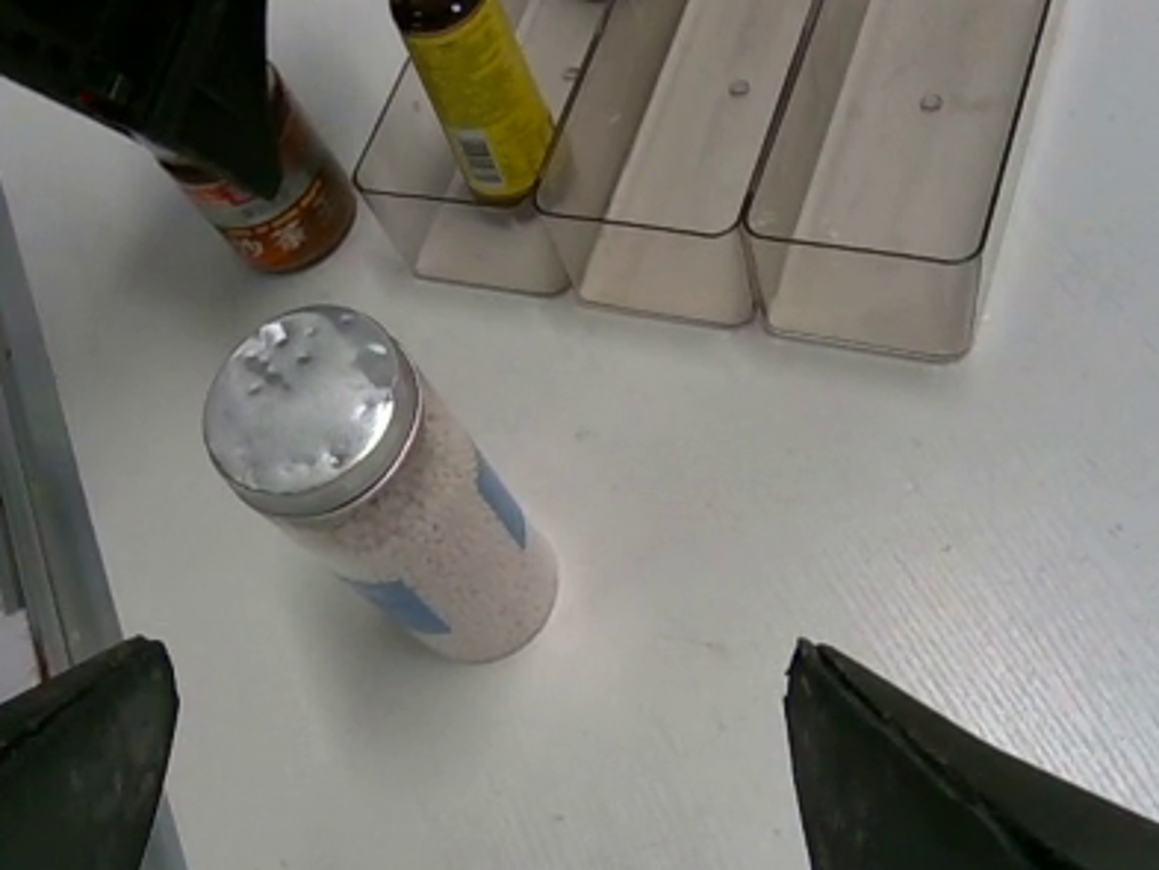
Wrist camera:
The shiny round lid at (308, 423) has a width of 56 millimetres.
